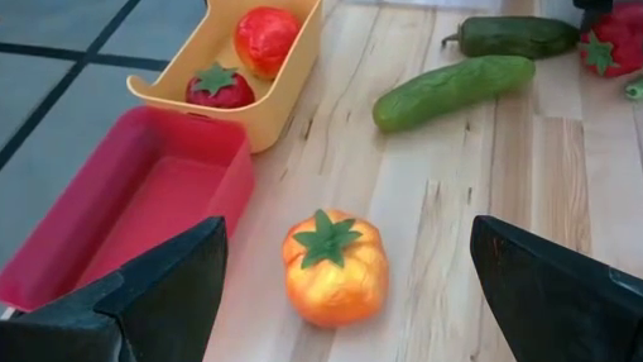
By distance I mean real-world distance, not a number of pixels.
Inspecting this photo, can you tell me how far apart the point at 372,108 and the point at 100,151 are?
26.0cm

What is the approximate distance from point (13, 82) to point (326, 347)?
7.245 feet

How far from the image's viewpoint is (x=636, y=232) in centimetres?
32.3

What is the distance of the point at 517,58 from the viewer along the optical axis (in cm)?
39.2

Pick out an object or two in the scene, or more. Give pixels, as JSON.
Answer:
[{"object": "orange-yellow bin", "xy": [235, 61]}]

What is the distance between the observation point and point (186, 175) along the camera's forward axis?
396 millimetres

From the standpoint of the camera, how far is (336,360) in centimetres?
29.4

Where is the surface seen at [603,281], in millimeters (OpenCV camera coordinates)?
(48, 17, 70)

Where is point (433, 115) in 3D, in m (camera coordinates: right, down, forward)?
(0.108, -0.063, 0.396)

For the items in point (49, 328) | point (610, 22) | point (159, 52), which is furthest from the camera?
point (159, 52)

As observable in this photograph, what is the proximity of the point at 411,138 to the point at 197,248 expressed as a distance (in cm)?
33.5

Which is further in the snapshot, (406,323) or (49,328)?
(406,323)

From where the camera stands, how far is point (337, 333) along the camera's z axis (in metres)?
0.304

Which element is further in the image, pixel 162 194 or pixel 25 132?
pixel 25 132

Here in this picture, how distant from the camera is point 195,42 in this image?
44.7 centimetres

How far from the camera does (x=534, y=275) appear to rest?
0.269 ft

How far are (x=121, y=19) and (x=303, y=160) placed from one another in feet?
6.931

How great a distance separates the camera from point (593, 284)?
0.228 feet
